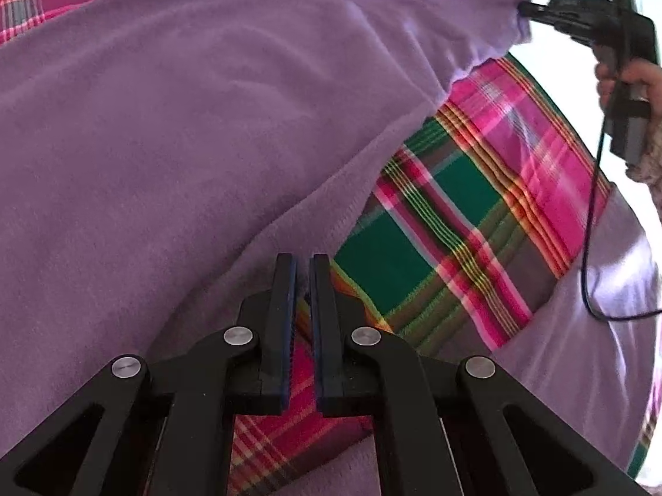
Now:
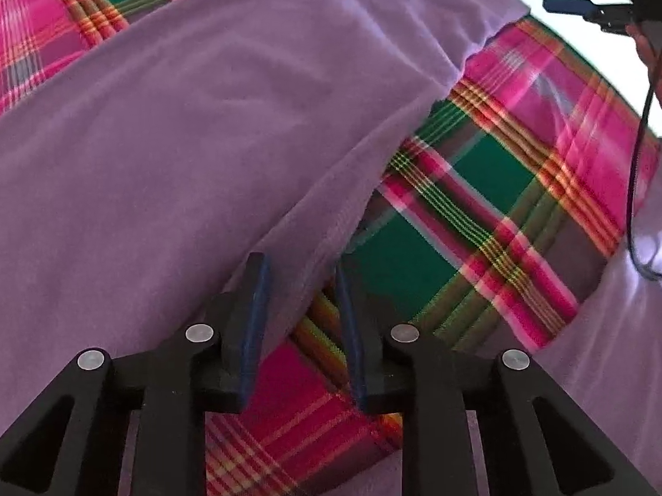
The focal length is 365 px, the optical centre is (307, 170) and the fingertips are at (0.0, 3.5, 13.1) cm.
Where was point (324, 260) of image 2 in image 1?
[330, 249]
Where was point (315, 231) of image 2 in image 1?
[326, 221]
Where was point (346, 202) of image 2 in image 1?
[354, 198]
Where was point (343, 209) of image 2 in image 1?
[352, 204]
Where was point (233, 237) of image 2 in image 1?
[244, 218]
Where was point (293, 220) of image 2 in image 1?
[307, 209]
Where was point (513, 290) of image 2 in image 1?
[478, 293]
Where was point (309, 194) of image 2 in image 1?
[322, 186]
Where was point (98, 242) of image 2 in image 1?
[97, 204]
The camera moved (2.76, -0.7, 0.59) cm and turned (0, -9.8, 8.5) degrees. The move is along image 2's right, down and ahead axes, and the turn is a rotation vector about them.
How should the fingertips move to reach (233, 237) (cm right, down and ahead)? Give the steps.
Match in image 1: (244, 218)
Lens distortion: small
With the camera's turn undone = (244, 218) rotated by (0, 9.8, -8.5) degrees = (314, 221)
Parallax in x = 314 − 233 = 81 px
Pixels from centre = 314 − 307 = 7 px
Depth = (focal length × move right − pixels from centre × move ahead) ÷ parallax = (365 × 2.76 − 7 × 0.59) ÷ 81 = (1007.4 − 4.13) ÷ 81 = 1003.27 ÷ 81 = 12.4 cm
Right of the camera = (x − centre x) × depth ÷ focal length = (233 − 307) × 12.4 ÷ 365 = -2.5 cm
Down from the camera = (y − centre y) × depth ÷ focal length = (237 − 170) × 12.4 ÷ 365 = 2.3 cm
Offset = (right, down, depth) − fingertips = (-2.5, 2.3, 12.4) − (0.0, 3.5, 13.1) = (-2.5, -1.2, -0.7) cm
If I closed now, would that point be between the fingertips? maybe
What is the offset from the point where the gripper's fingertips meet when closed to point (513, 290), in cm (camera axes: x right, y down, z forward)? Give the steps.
Match in image 1: (478, 293)
Lens distortion: large, but it has little effect on this depth
With the camera's turn undone = (478, 293) rotated by (0, 9.8, -8.5) degrees = (581, 272)
Parallax in x = 581 − 513 = 68 px
Pixels from centre = 581 − 307 = 274 px
Depth = (focal length × move right − pixels from centre × move ahead) ÷ parallax = (365 × 2.76 − 274 × 0.59) ÷ 68 = (1007.4 − 161.66) ÷ 68 = 845.74 ÷ 68 = 12.4 cm
Right of the camera ≈ 8.3 cm
Down from the camera ≈ 4.9 cm
Offset = (right, down, depth) − fingertips = (8.3, 4.9, 12.4) − (0.0, 3.5, 13.1) = (8.3, 1.4, -0.7) cm
If I closed now, would that point be between the fingertips? no
